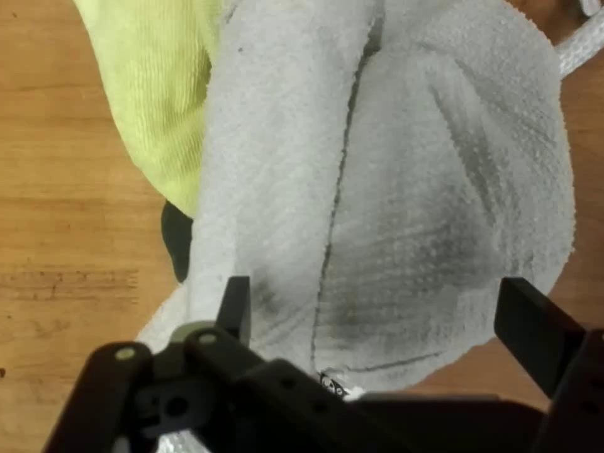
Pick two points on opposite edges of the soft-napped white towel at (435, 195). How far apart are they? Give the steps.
Real size: about 13.9 cm
Opposite edges: (203, 151), (573, 221)
Size in pixels = sqrt((573 - 203)^2 + (221 - 151)^2) = 377 px
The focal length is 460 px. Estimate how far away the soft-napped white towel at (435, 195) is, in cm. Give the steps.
Depth = focal length * real size / size in pixels = 460 * 13.9 / 377 = 17.0 cm
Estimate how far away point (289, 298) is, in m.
0.17
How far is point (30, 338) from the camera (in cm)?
30.2
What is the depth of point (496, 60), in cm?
16.4
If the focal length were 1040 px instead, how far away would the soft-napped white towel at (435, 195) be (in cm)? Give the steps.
Depth = focal length * real size / size in pixels = 1040 * 13.9 / 377 = 38.3 cm
